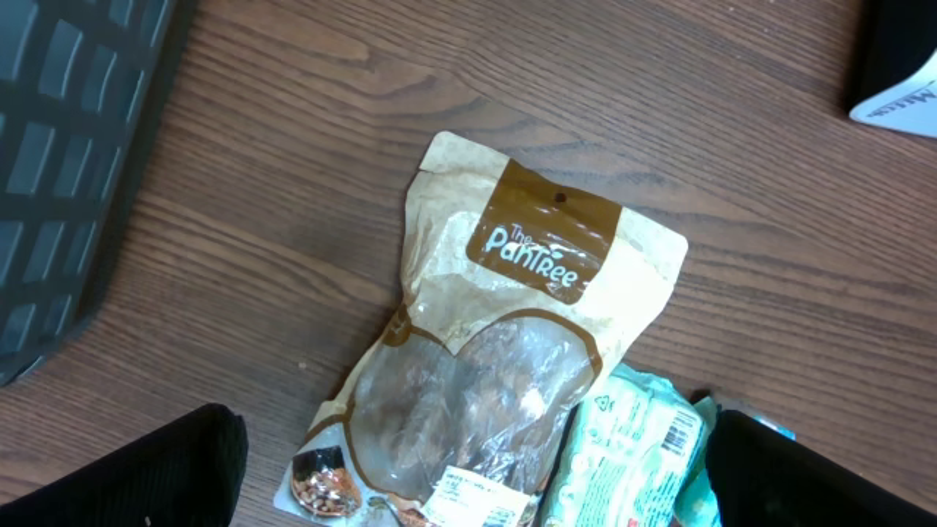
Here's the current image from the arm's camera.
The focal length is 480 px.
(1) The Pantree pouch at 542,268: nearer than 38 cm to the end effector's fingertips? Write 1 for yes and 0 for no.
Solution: 1
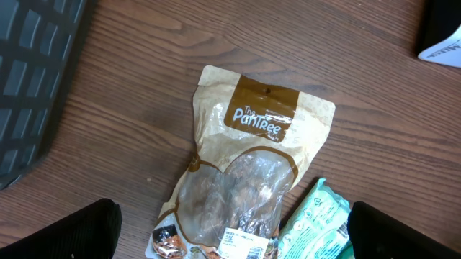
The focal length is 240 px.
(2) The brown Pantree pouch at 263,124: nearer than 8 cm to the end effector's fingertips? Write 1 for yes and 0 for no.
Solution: 0
